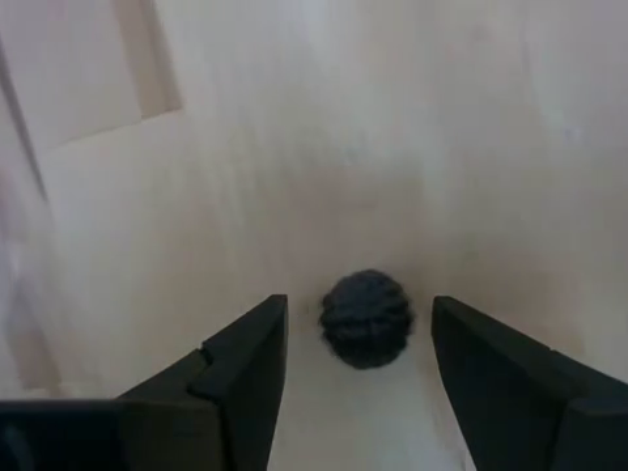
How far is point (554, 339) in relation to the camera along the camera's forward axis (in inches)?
4.33

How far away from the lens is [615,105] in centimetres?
10.7

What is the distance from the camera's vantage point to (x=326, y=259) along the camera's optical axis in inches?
4.44

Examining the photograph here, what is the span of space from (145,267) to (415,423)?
8.4 centimetres

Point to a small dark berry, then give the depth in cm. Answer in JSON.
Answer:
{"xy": [364, 318], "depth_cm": 10.2}

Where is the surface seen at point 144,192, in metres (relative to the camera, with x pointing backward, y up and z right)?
(-0.115, 0.011, -0.046)

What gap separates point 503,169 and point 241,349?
8.0cm

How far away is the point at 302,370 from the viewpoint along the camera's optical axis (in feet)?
0.375

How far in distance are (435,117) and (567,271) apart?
53mm

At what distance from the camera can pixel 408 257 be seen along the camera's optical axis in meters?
0.111

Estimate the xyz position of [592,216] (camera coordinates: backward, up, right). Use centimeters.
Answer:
(-10.8, 0.5, 7.2)

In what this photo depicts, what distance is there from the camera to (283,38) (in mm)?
111

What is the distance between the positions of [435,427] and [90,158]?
0.118 meters

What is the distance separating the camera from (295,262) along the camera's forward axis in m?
0.113

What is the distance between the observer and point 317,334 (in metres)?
0.114
